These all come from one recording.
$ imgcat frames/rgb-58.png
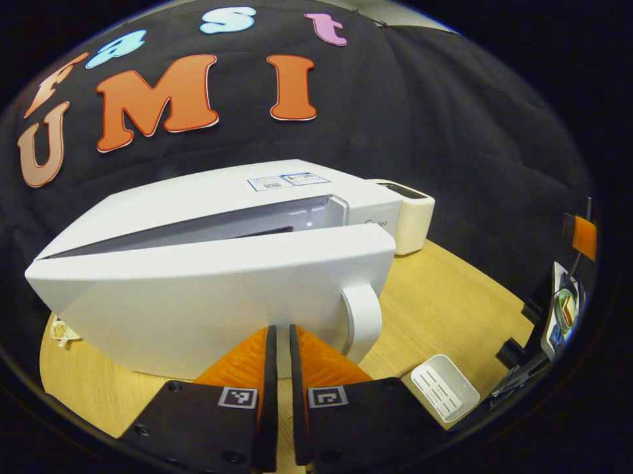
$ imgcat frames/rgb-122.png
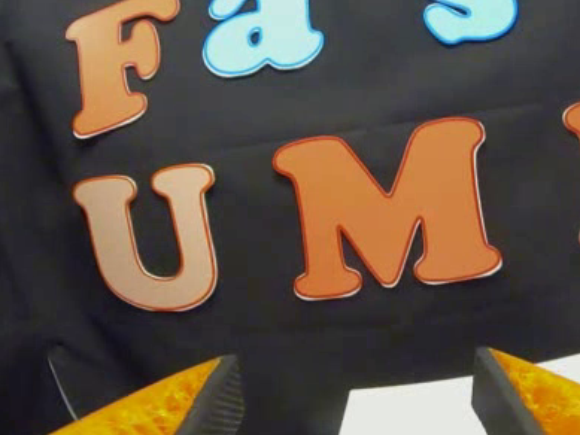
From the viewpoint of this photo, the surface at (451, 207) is 76.5 cm away.
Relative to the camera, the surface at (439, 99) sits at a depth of 75.1 cm.
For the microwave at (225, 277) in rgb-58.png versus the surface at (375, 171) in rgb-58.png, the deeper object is the surface at (375, 171) in rgb-58.png.
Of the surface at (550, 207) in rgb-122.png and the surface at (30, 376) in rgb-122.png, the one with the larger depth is the surface at (30, 376) in rgb-122.png.
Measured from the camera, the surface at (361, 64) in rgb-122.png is 78.4 cm away.
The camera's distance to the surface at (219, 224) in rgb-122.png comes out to 84.4 cm.
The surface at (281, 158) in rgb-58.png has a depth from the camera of 62.4 cm.
